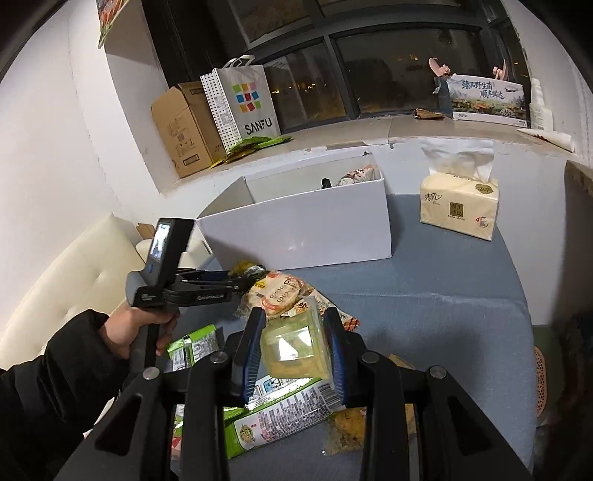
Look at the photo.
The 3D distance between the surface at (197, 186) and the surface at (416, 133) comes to 68.3 centimeters.
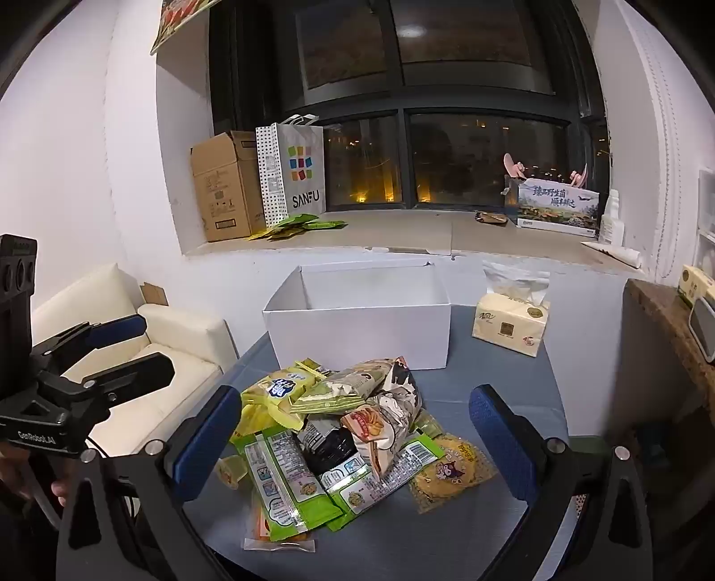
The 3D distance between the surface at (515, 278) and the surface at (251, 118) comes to 132.3 centimeters.
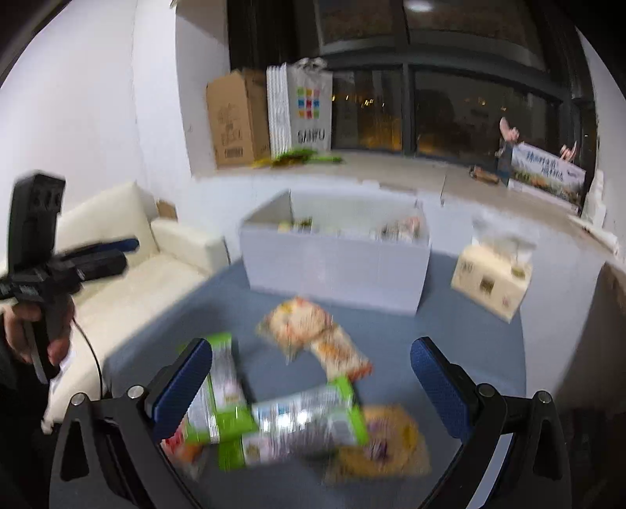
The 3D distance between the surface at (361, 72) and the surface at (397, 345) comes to 108.1 centimeters.
